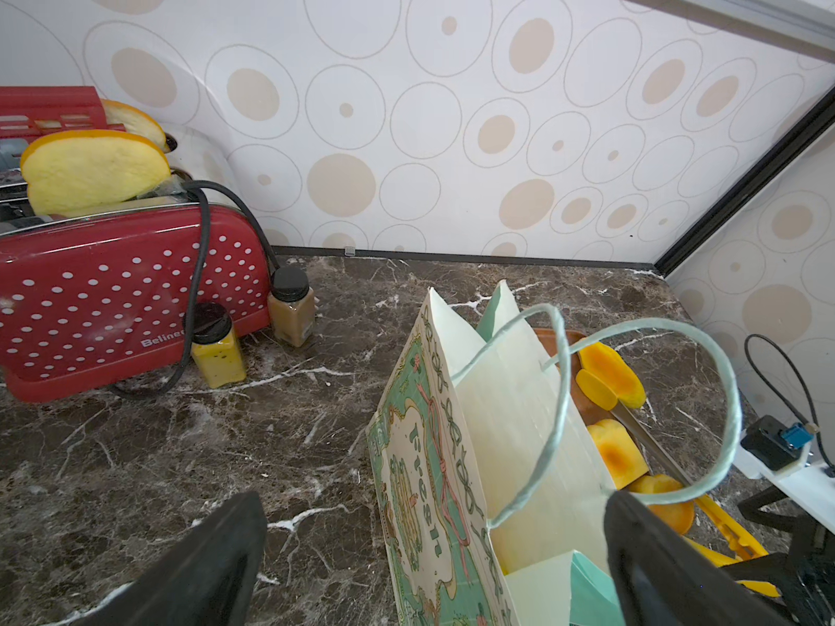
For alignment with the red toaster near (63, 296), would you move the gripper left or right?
Left
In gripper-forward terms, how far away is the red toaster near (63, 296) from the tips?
21.4 cm
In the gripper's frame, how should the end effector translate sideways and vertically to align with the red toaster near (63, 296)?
31.6 cm left, then 3.7 cm down
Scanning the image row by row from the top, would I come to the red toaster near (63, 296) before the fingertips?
Yes
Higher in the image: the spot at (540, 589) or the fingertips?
The fingertips
